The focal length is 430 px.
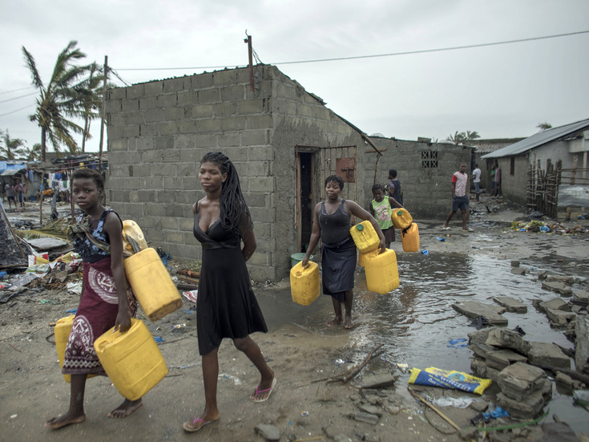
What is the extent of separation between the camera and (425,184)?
560 inches

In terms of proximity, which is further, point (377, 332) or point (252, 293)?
point (377, 332)

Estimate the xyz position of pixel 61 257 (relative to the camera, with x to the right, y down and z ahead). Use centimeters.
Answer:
(-411, 63, 732)

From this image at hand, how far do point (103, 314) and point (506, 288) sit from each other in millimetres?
5518

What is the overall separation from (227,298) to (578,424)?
238cm

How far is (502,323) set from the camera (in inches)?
183

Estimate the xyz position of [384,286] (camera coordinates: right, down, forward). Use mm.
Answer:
(922, 678, 4497)

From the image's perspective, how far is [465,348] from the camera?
4.05 meters

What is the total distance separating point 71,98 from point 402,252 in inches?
811

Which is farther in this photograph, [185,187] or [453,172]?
[453,172]

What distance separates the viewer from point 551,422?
111 inches

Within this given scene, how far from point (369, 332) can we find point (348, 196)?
148 inches

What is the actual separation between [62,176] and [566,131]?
2225 centimetres

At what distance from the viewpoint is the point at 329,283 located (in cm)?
458

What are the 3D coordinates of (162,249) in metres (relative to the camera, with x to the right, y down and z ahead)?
(-2.29, 0.48, 7.29)

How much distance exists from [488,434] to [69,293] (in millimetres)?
5373

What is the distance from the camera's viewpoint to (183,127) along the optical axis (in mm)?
6814

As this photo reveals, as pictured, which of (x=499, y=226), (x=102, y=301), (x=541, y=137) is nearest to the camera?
(x=102, y=301)

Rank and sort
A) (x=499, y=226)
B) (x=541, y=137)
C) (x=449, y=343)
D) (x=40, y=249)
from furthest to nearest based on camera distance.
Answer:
(x=541, y=137) → (x=499, y=226) → (x=40, y=249) → (x=449, y=343)

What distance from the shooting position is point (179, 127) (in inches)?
270

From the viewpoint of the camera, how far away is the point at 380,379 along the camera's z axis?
327 cm

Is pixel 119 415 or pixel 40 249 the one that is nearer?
pixel 119 415

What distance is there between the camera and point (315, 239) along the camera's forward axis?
180 inches
